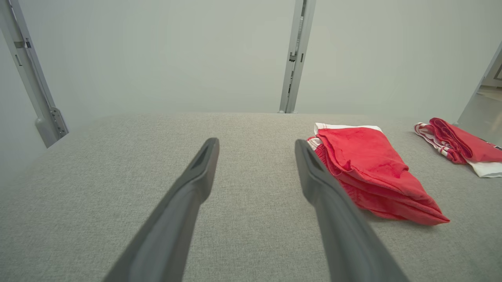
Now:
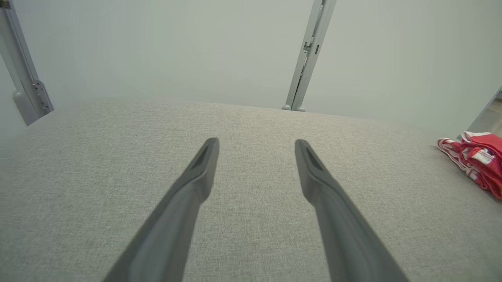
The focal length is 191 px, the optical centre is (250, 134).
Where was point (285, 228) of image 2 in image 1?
[268, 198]
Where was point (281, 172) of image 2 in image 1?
[266, 159]
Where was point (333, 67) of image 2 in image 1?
[319, 72]
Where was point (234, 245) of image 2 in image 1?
[226, 211]
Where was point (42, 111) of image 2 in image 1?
[58, 135]
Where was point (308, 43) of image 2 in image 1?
[293, 53]
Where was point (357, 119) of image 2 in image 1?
[340, 115]
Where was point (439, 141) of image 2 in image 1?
[415, 126]
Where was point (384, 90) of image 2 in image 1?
[371, 88]
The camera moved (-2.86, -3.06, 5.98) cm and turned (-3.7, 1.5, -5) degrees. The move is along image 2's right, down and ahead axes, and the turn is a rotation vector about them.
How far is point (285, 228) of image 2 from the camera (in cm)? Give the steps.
In image 1: (268, 198)
Lens distortion: small
Corrected for the turn = (268, 198) rotated by (3.7, -1.5, 5) degrees = (258, 186)
Parallax in y = 186 − 228 = -42 px
Pixels from centre = 186 − 134 = 52 px
Depth = (focal length × move down − pixels from centre × move ahead) / parallax = (191 × (-3.06) − 52 × 5.98) / (-42) = (-584.46 − 310.96) / (-42) = -895.42 / (-42) = 21.3 cm
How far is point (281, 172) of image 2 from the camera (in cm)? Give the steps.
In image 1: (266, 159)
Lens distortion: small
Corrected for the turn = (266, 159) rotated by (3.7, -1.5, 5) degrees = (259, 148)
Parallax in y = 148 − 172 = -24 px
Pixels from centre = 148 − 134 = 14 px
Depth = (focal length × move down − pixels from centre × move ahead) / parallax = (191 × (-3.06) − 14 × 5.98) / (-24) = (-584.46 − 83.72) / (-24) = -668.18 / (-24) = 27.8 cm
